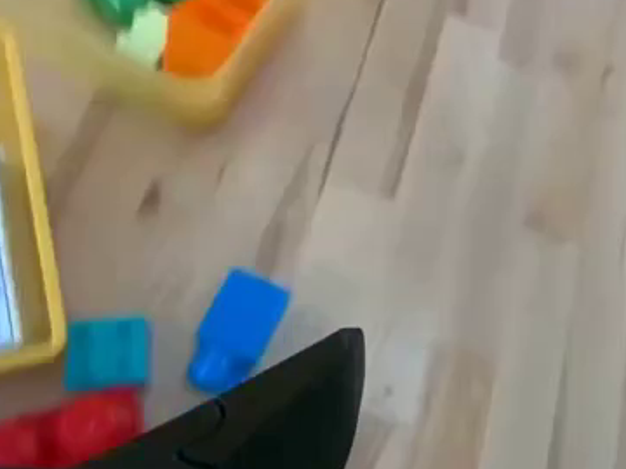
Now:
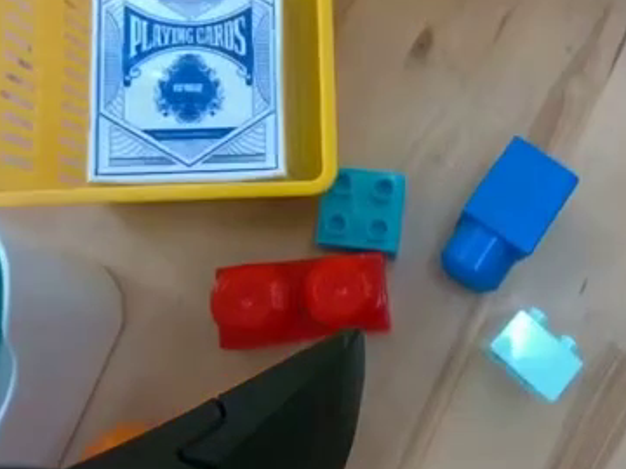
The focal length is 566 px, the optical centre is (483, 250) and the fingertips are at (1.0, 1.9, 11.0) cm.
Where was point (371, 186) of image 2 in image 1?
[112, 332]
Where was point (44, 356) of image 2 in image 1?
out of view
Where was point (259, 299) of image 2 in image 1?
[9, 450]
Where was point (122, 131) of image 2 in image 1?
out of view
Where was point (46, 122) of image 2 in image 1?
out of view
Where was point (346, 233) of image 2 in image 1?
[94, 375]
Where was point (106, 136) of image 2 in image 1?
out of view
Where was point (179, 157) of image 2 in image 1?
out of view
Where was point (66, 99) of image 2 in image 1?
out of view
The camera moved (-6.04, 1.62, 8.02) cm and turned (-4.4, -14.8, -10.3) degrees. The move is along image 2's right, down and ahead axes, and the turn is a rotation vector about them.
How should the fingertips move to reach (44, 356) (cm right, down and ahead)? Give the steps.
Match in image 1: out of view, so can't triangulate
Depth ≈ 16.9 cm
Right of the camera ≈ -13.3 cm
Down from the camera ≈ 3.2 cm
Offset = (right, down, depth) - fingertips = (-13.3, 3.2, 16.9) - (1.0, 1.9, 11.0) = (-14.3, 1.3, 5.9) cm
Between the fingers? no
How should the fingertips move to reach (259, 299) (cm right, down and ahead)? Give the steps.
Match in image 1: (9, 450)
Lens distortion: too large to triangulate
Depth ≈ 19.3 cm
Right of the camera = (x - centre x) × depth / focal length = (259 - 483) × 19.3 / 566 = -7.6 cm
Down from the camera = (y - centre y) × depth / focal length = (299 - 250) × 19.3 / 566 = 1.7 cm
Offset = (right, down, depth) - fingertips = (-7.6, 1.7, 19.3) - (1.0, 1.9, 11.0) = (-8.6, -0.2, 8.3) cm
Between the fingers? no
